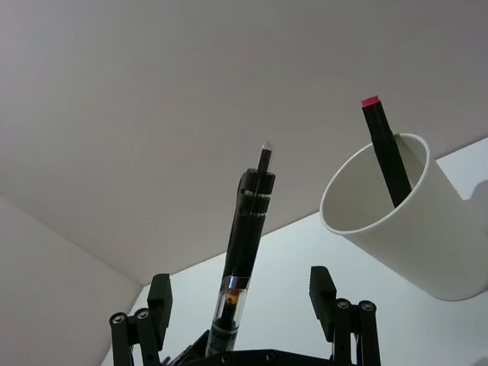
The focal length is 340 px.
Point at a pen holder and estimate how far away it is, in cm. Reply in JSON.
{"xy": [427, 239], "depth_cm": 21.1}
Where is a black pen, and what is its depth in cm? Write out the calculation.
Position in the image: (255, 187)
Edge pixels: (228, 247), (255, 253)
Span in pixels = √((255 - 228)² + (253 - 247)²) = 28 px
Real span ≈ 1.2 cm
Depth = focal length · real span / span in pixels = 340 · 1.2 / 28 = 14.6 cm
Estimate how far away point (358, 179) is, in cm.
27.2
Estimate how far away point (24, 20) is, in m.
0.390
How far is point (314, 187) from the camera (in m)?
0.448
